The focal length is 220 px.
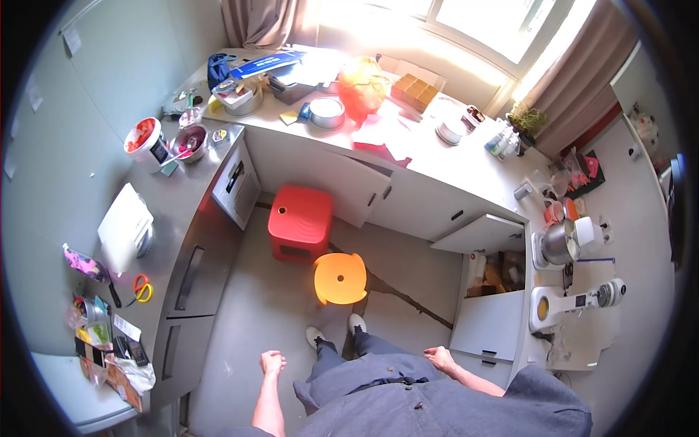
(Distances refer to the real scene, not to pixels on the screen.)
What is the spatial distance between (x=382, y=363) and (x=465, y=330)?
1.15 m

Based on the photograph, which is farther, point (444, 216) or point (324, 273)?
point (444, 216)

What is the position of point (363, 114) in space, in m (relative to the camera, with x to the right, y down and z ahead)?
(0.091, -0.450, 0.960)

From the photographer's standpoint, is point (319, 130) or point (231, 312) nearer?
point (319, 130)

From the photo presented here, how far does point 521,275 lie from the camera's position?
1.26 m

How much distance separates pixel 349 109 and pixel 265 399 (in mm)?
1122

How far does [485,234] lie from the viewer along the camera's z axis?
48.58 inches

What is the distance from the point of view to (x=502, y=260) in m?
1.43

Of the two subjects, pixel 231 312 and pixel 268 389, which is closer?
pixel 268 389

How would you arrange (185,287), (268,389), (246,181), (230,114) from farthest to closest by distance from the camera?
(246,181) > (230,114) > (185,287) > (268,389)

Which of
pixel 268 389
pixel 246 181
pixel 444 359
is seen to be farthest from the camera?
pixel 246 181

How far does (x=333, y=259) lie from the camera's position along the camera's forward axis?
1.08 metres

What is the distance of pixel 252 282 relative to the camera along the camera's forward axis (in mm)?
1374

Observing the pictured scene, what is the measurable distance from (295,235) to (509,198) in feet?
3.87

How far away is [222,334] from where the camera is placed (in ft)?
3.83

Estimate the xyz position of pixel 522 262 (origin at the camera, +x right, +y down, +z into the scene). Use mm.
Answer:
(1388, 385, 1299)

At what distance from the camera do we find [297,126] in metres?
0.94

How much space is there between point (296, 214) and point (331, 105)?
0.55 meters

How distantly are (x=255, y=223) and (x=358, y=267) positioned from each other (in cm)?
77.0

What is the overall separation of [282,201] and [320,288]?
480mm

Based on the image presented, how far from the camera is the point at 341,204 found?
140.3 centimetres

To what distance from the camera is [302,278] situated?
141.7cm

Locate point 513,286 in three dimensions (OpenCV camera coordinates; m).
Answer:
(1.247, 0.543, 1.234)
